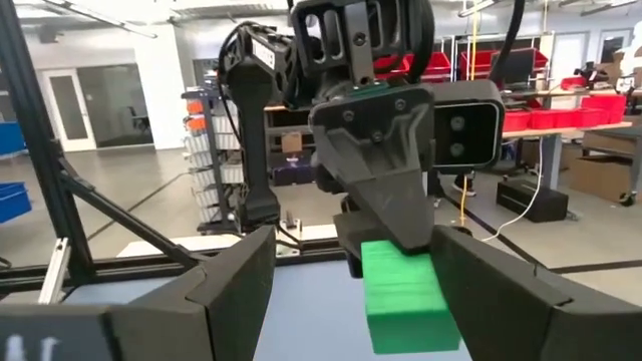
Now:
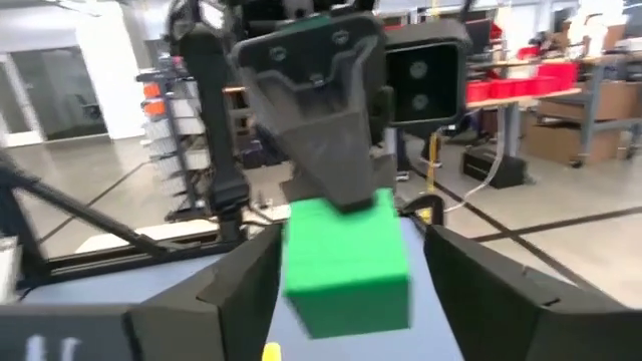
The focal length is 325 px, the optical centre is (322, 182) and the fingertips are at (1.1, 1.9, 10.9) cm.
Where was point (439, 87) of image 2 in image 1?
[476, 139]
